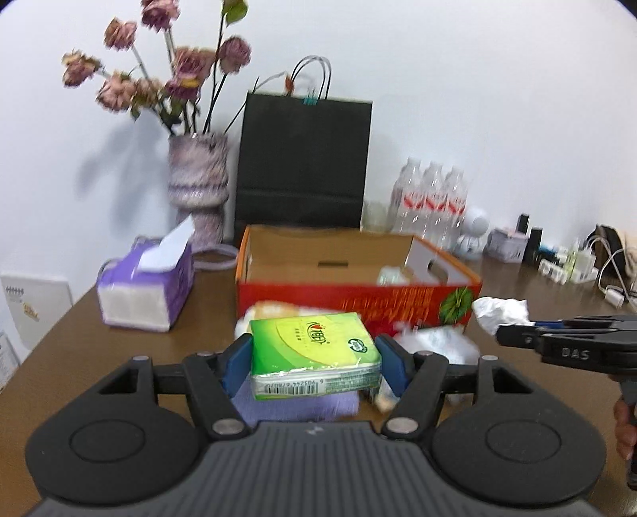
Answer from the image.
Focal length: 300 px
In the photo, is the purple tissue box at (135, 298) further right or further left than the green packet?
(a) right (b) left
-> (b)
Destination is the cardboard box at (306, 268). Moving the green packet there: closer to the camera or farther from the camera?
(a) closer (b) farther
-> (b)
To be placed on the cardboard box at (306, 268), does the green packet have to go down or up in the frame?
(a) down (b) up
-> (b)
Would the gripper, opening to 3 centimetres, be too small for the green packet?
(a) No (b) Yes
-> (b)
With the purple tissue box at (135, 298) as the goal, is the required motion of the cardboard box at (306, 268) to the left or to the right in the image?
(a) right (b) left
-> (b)
